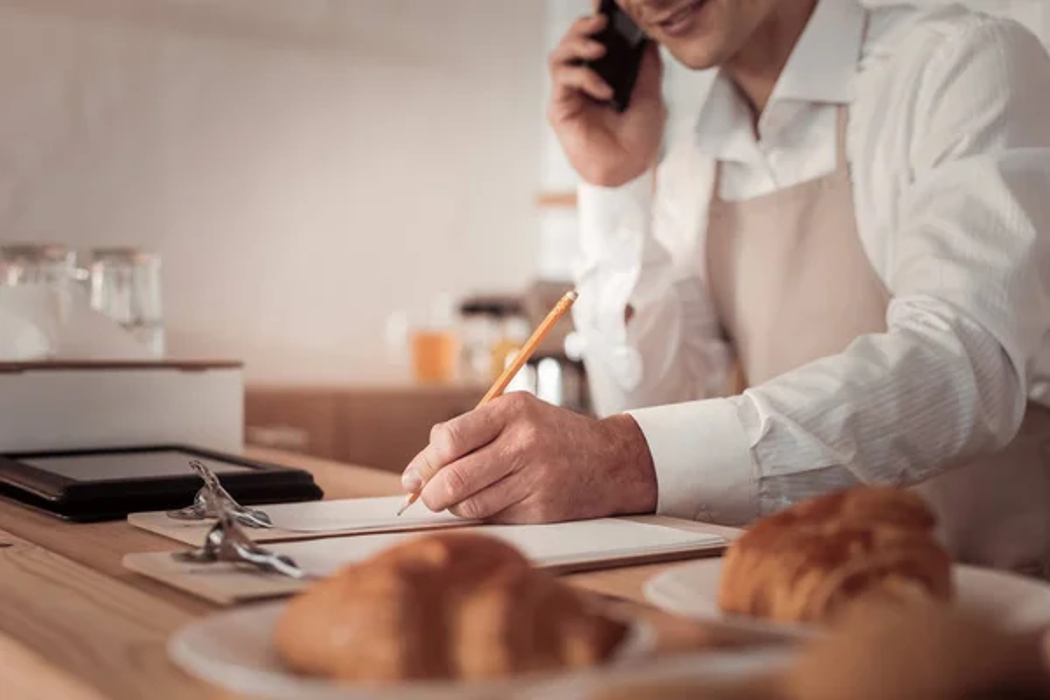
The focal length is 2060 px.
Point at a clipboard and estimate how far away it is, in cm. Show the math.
Position in the image: (359, 548)
Edges: (133, 569), (721, 538)
Span in the image = √((721 − 133)² + (569 − 538)²) = 589 px
Actual span ≈ 29.6 cm
Distance from the camera = focal length × actual span / span in the image = 2060 × 29.6 / 589 = 103.5 cm
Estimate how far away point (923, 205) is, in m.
1.42
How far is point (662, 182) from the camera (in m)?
1.83
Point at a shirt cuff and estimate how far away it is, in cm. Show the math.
Position in the image: (702, 461)
Edges: (669, 406), (739, 524)
Span in the image = √((739 − 669)² + (524 − 406)²) = 137 px
Actual span ≈ 8.1 cm
Distance from the camera = focal length × actual span / span in the image = 2060 × 8.1 / 137 = 121.8 cm
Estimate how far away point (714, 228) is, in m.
1.73
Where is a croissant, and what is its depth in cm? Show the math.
Position in the image: (443, 616)
Edges: (279, 623), (622, 623)
Span in the image = 622 − 279 = 343 px
Actual span ≈ 12.6 cm
Distance from the camera = focal length × actual span / span in the image = 2060 × 12.6 / 343 = 75.7 cm
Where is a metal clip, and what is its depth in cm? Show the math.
Position in the image: (238, 550)
Edges: (174, 553), (312, 576)
Span in the image = √((312 − 174)² + (576 − 553)²) = 140 px
Actual span ≈ 6.7 cm
Distance from the camera = focal length × actual span / span in the image = 2060 × 6.7 / 140 = 98.6 cm
